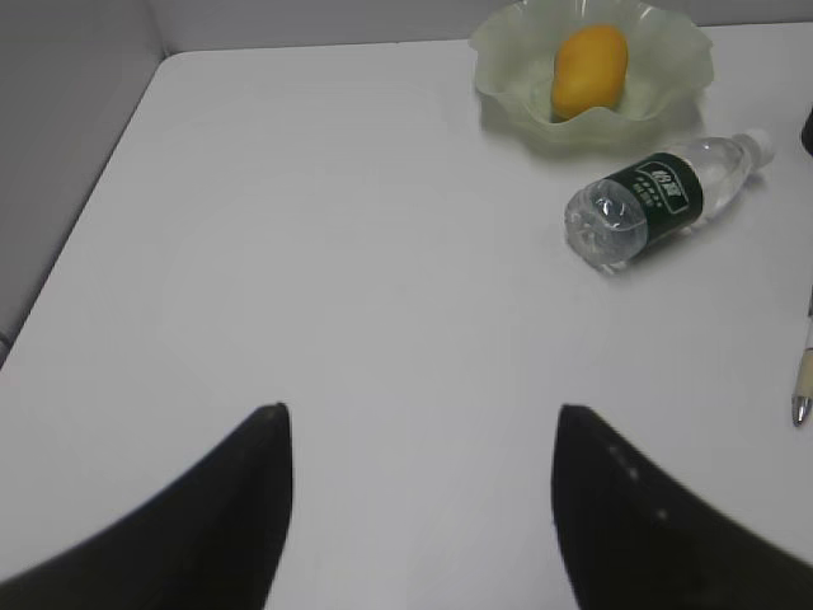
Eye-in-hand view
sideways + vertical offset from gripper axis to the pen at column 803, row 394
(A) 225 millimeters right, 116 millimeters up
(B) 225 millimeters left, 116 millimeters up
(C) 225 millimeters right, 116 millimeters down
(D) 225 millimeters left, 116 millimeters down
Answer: (C) 225 millimeters right, 116 millimeters down
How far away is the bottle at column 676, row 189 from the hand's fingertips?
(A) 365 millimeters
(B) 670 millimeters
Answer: (A) 365 millimeters
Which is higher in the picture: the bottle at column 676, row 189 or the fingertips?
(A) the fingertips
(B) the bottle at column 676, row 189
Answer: (B) the bottle at column 676, row 189
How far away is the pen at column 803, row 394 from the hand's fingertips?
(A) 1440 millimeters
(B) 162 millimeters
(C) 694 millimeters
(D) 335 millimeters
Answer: (D) 335 millimeters
